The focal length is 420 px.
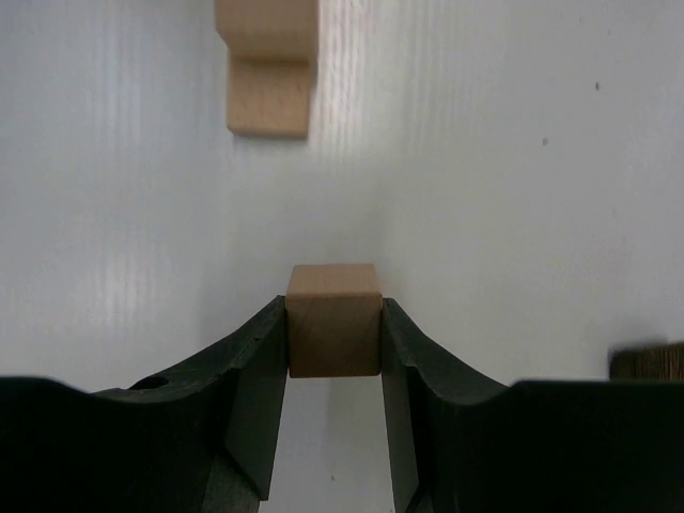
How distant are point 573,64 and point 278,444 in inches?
8.16

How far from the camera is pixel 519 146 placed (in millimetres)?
174

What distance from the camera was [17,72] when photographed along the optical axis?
156mm

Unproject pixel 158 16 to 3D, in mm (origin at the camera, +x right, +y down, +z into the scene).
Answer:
(-72, -89, 156)

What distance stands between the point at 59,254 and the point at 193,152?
0.230 feet

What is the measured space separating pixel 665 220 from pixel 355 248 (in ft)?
0.454

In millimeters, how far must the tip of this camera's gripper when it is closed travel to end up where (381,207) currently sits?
49

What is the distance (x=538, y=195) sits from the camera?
0.584ft

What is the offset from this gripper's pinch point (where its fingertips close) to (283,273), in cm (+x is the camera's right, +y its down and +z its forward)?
(-2.3, -1.1, 2.8)

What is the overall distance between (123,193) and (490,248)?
6.04 inches

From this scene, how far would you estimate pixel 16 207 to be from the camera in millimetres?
165

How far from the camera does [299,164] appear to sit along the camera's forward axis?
16.9 cm

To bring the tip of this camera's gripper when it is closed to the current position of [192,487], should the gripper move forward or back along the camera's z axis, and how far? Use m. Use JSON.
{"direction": "back", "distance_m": 0.085}

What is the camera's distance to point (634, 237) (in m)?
0.184

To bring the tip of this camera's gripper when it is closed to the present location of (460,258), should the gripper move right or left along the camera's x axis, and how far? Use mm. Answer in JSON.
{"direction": "right", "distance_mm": 53}

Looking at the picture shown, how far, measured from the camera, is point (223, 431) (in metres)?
0.071

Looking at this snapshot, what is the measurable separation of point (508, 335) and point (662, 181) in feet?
0.309

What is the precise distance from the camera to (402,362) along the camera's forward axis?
0.087 m

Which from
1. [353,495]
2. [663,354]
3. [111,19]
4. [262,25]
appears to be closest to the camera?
[262,25]

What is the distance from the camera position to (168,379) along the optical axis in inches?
3.00

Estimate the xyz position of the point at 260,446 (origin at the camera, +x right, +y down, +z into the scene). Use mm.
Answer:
(-22, 46, 99)

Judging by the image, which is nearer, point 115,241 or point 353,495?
point 115,241

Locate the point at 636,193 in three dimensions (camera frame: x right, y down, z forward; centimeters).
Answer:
(12.4, -2.6, 18.1)

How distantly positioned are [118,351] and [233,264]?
0.063 m

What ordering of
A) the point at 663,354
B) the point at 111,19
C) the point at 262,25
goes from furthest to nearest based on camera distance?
the point at 663,354
the point at 111,19
the point at 262,25

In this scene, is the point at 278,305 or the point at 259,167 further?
the point at 259,167

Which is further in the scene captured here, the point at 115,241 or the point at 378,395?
the point at 378,395
